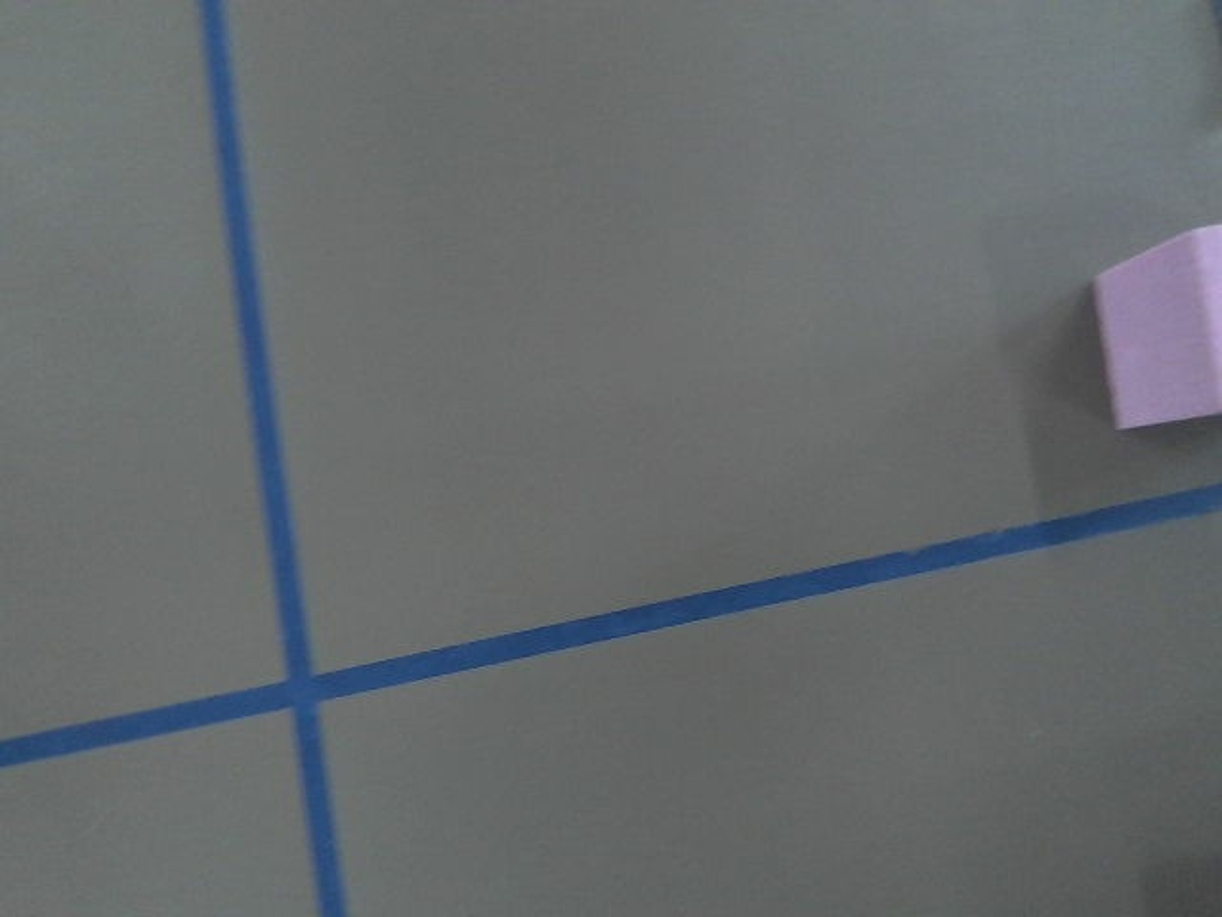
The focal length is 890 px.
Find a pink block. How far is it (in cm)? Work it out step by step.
Pixel: (1156, 300)
Edge pixels: (1155, 246), (1183, 418)
Size in the image = √((1183 - 1155)² + (418 - 246)²) = 174 px
Real size ≈ 6.1 cm
Depth = focal length · real size / size in the image = 890 · 6.1 / 174 = 31.2 cm
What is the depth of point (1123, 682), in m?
0.333
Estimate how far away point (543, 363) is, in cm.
34.2
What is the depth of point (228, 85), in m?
0.349
